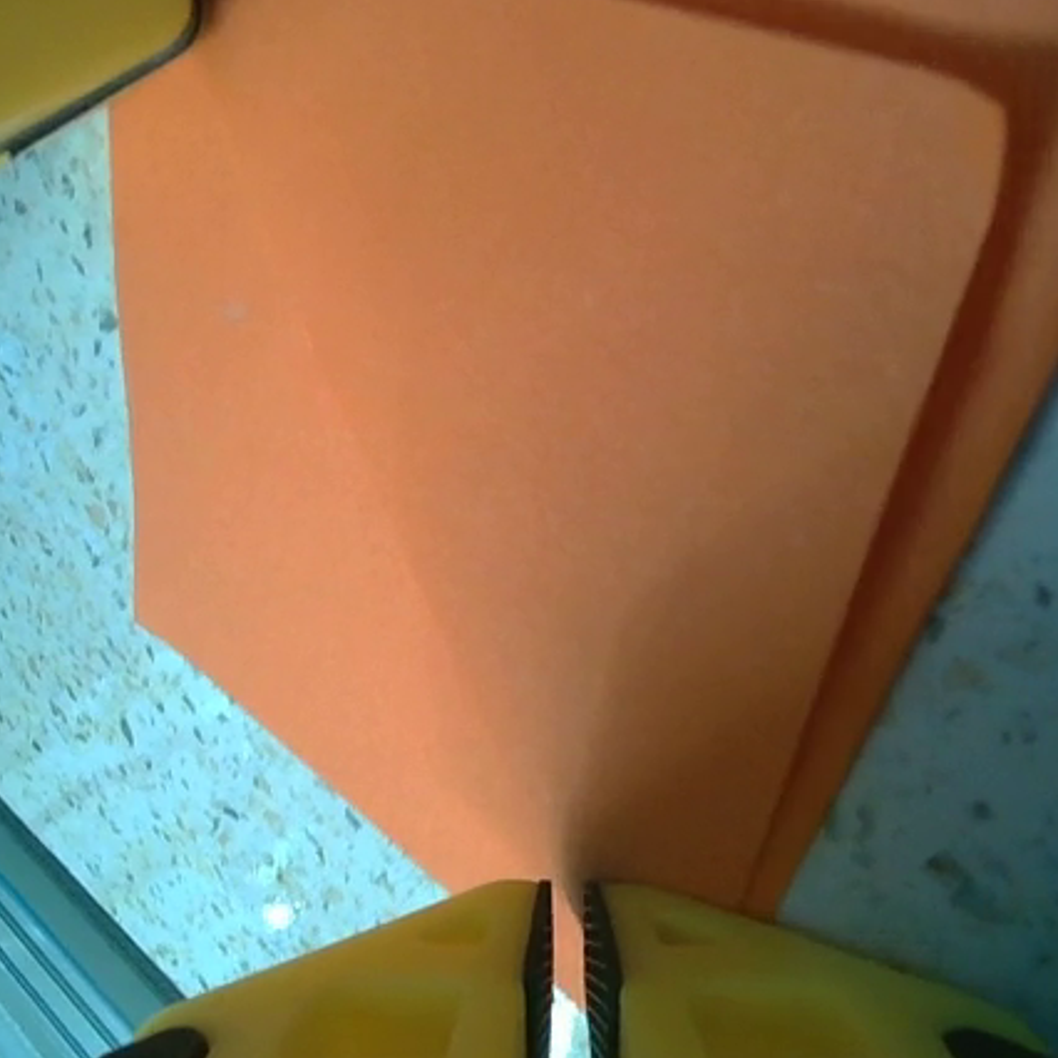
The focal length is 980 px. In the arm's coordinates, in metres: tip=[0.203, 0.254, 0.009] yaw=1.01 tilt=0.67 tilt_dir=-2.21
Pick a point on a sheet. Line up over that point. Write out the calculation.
Sheet: pixel (552, 458)
Spot straight below the gripper: (593, 904)
Error right in the image ≈ -0.003 m
Error up in the image ≈ 0.046 m
Image right, in the arm's axes = (cos(yaw), sin(yaw)) = (cos(1.01), sin(1.01)) = (0.532, 0.847)
Image up, in the arm's axes = (-sin(yaw), cos(yaw)) = (-0.847, 0.532)
Move = error right × image right + error up × image up = -0.003 × (0.532, 0.847) + 0.046 × (-0.847, 0.532) = (-0.041, 0.022) m
Goal = tip + move = (0.203, 0.254) + (-0.041, 0.022) = (0.162, 0.276) m
Length of the move = √((-0.041)² + 0.022²) = 0.047 m
Lined up before moving (within 0.02 m)? 0.047 ≥ 0.02, so no
